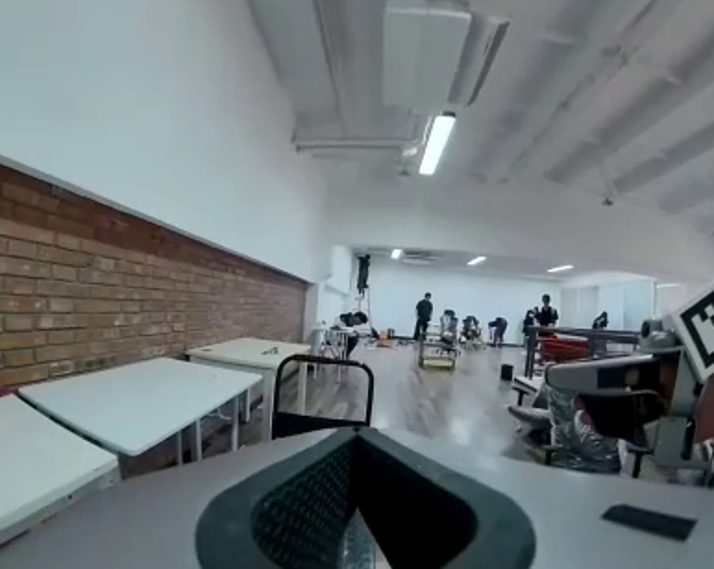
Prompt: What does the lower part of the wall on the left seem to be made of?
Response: Brown brick

Prompt: Which object, the spot at <374, 102> or the spot seen at <322, 392>, has more distance to the camera?
Response: Of the spot at <374, 102> and the spot seen at <322, 392>, the one sitting further away is the spot seen at <322, 392>.

Prompt: Tell me if the spot at <135, 224> is nearer to the camera than 0.7 m. Answer yes or no.
Response: No.

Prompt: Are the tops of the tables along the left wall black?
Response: No, the tops of those tables are white.

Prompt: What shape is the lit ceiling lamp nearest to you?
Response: It is a long, narrow rectangle.

Prompt: Is the spot at <478, 348> less than 9 m from the camera? Answer yes or no.
Response: Yes.

